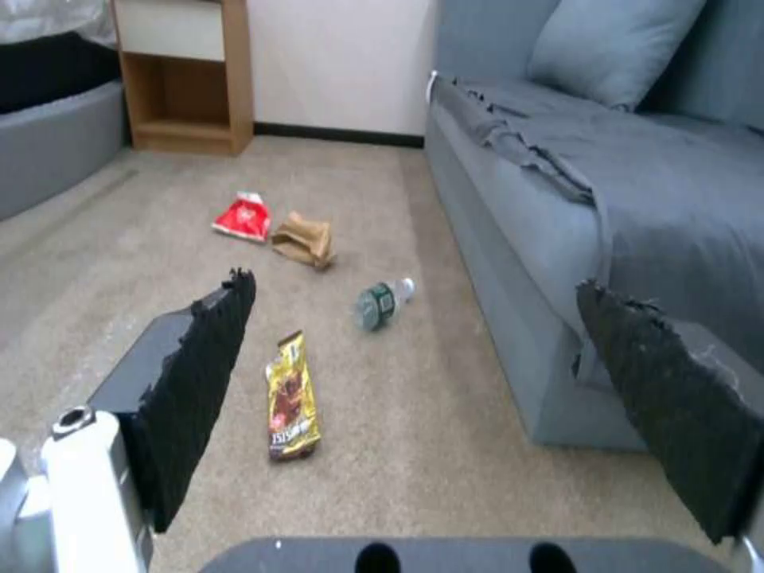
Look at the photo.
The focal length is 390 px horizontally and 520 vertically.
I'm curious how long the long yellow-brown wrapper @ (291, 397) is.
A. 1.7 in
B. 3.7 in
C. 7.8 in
C
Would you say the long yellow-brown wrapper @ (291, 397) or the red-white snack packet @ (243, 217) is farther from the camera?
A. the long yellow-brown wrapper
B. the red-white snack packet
B
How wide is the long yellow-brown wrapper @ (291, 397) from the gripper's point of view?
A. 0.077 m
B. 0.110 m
A
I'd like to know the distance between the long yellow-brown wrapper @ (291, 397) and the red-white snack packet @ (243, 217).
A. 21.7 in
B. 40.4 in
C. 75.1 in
A
